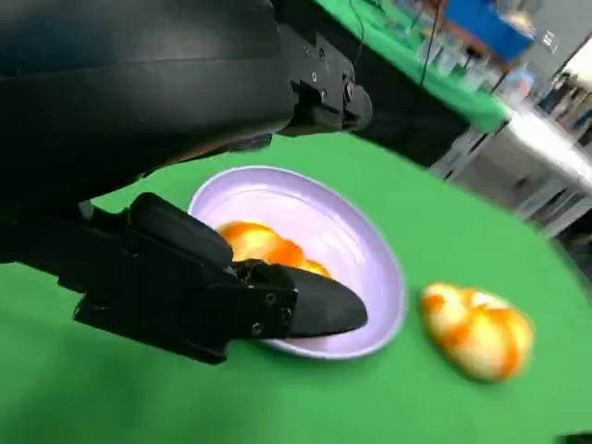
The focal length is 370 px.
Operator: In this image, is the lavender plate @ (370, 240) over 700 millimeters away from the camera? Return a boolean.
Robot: False
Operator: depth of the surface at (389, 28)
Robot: The z-distance from the camera to the surface at (389, 28) is 1102 millimeters.
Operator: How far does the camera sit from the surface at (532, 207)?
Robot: The surface at (532, 207) lies at roughly 1336 millimeters from the camera.
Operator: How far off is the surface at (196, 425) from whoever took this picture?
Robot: From the viewpoint of this photo, the surface at (196, 425) is 198 millimeters away.
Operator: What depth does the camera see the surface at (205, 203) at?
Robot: From the viewpoint of this photo, the surface at (205, 203) is 303 millimeters away.
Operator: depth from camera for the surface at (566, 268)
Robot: Seen from the camera, the surface at (566, 268) lies at a depth of 611 millimeters.
